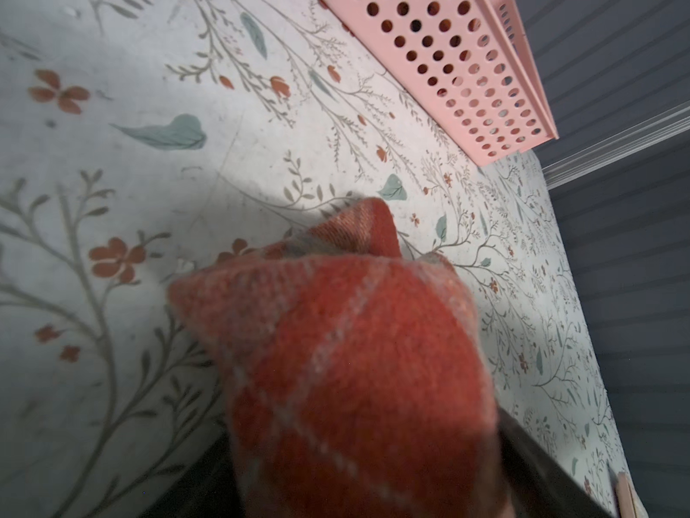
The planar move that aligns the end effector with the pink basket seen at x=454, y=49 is 6.7 centimeters right and 12.2 centimeters up.
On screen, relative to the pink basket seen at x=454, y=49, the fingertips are lower.
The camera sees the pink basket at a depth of 22.4 centimeters.
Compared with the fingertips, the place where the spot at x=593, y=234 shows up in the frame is higher.
